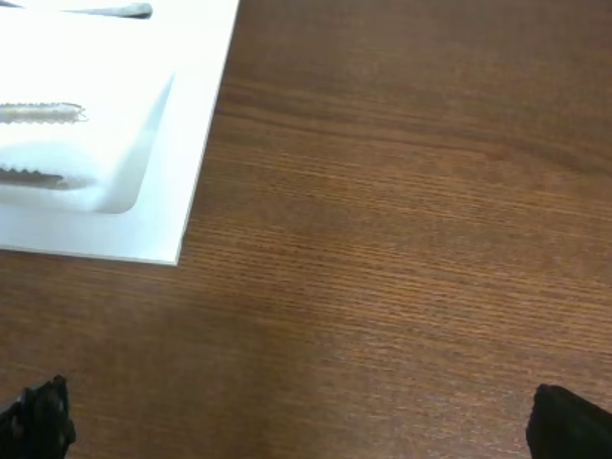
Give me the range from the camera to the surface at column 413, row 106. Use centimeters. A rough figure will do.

That's 27 centimeters.

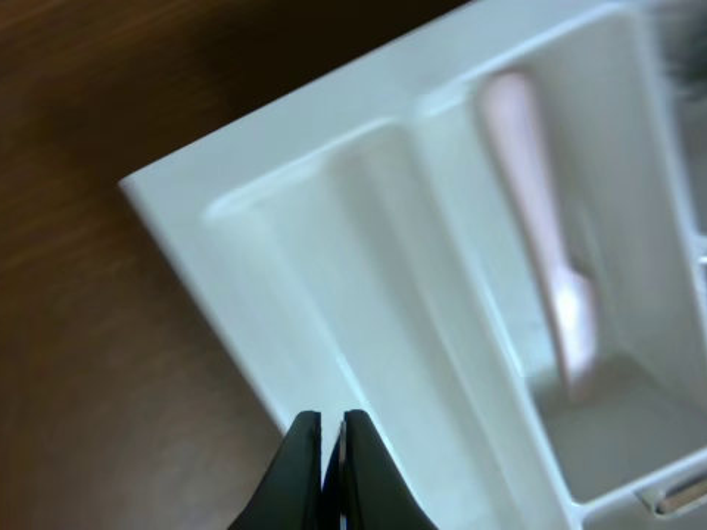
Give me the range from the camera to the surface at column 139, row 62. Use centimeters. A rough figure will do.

That's 18 centimeters.

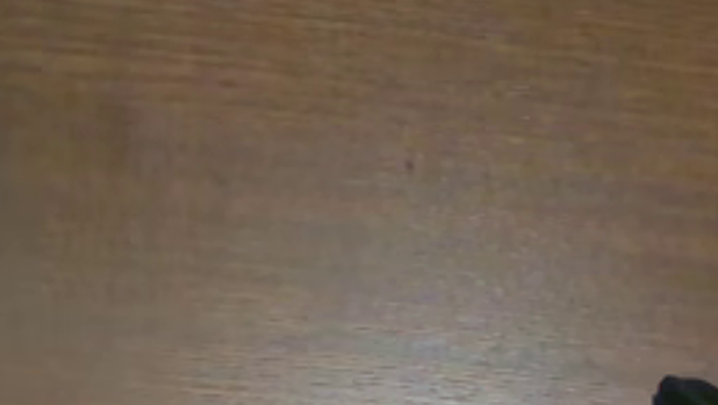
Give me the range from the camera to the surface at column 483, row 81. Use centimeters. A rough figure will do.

That's 32 centimeters.

